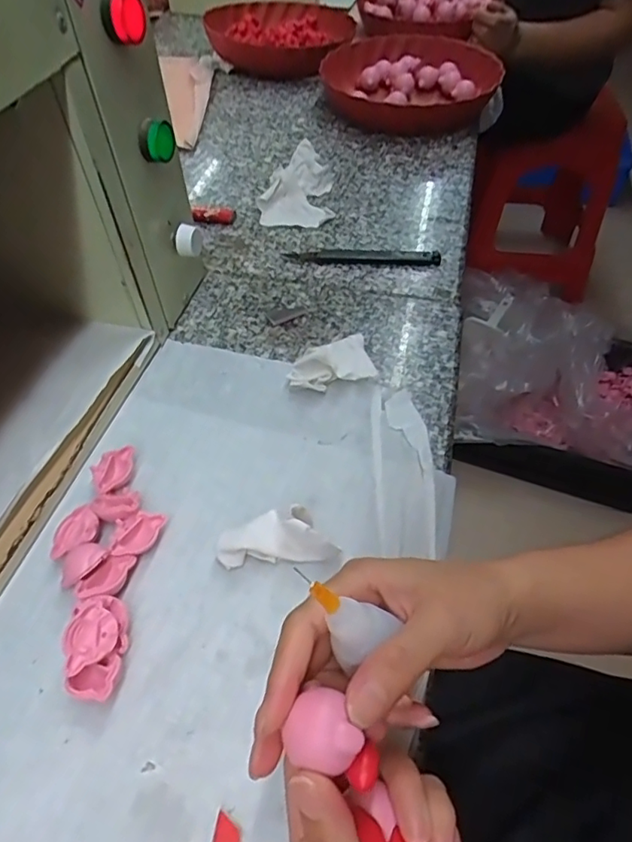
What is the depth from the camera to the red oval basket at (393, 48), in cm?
74.1
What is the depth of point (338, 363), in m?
0.431
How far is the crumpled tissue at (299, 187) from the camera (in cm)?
62.4
